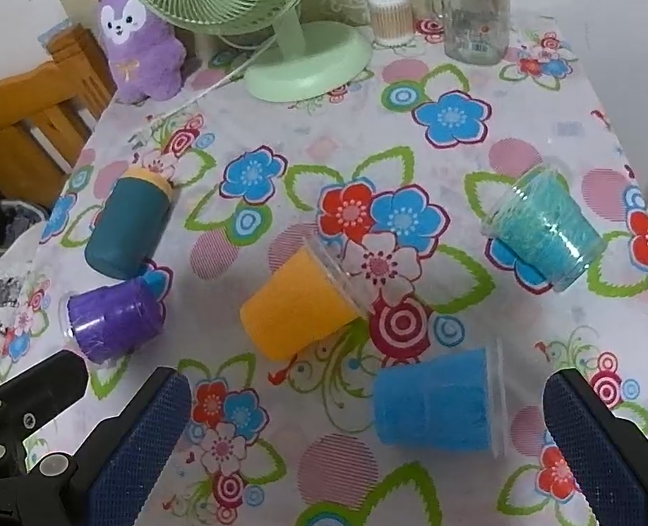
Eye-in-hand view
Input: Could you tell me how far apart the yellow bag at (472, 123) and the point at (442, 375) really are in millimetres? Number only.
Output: not visible
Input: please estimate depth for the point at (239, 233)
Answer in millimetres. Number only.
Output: 421
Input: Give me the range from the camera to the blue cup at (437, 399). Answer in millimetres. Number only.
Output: 238
